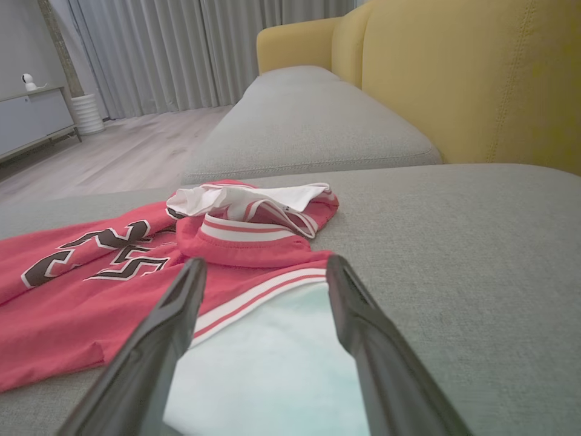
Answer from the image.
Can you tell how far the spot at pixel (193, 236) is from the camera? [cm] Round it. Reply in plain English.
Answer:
25 centimetres or so.
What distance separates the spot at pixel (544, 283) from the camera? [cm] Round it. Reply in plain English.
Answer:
Close to 22 centimetres.
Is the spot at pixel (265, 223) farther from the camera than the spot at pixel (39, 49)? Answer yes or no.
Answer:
No.
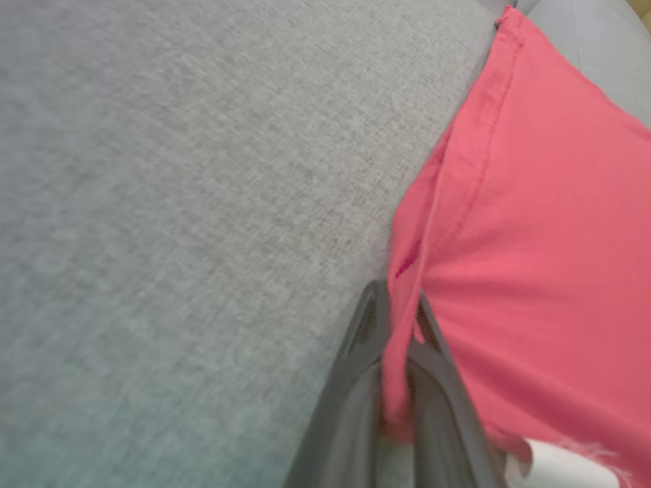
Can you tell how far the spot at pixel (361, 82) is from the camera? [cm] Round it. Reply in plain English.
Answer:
15 centimetres or so.
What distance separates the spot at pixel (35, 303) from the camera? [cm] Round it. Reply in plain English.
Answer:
Close to 8 centimetres.
